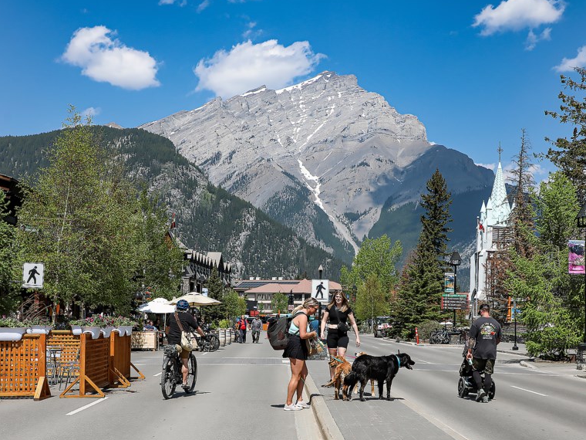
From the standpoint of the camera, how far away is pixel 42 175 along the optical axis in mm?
36802

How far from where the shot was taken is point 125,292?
1590 inches

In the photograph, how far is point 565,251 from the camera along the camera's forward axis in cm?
3160

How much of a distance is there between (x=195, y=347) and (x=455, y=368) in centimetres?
1605

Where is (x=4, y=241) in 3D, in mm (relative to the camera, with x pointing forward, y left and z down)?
(22949, 9295, 683)

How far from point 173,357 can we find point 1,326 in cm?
755

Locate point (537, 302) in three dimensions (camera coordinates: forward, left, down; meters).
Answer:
(31.01, -10.92, 3.71)

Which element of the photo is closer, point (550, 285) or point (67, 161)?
point (550, 285)

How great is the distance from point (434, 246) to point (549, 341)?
142ft

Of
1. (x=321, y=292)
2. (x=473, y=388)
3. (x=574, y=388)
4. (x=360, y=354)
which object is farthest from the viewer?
(x=321, y=292)

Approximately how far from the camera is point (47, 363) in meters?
18.2

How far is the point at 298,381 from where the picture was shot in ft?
41.7

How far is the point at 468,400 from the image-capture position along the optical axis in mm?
15427

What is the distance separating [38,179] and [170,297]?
59.8ft

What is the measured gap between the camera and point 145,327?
40917 mm

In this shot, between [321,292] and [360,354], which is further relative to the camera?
[321,292]

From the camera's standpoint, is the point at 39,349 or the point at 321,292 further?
the point at 321,292

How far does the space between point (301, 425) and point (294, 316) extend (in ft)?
6.86

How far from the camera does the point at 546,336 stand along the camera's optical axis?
30.6 m

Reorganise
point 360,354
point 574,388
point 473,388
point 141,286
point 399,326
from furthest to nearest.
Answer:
1. point 399,326
2. point 141,286
3. point 574,388
4. point 473,388
5. point 360,354

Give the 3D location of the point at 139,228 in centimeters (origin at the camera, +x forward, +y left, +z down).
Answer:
(4823, 1042, 60)

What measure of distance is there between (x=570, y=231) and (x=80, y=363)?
81.1ft

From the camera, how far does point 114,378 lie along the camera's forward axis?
17148 mm
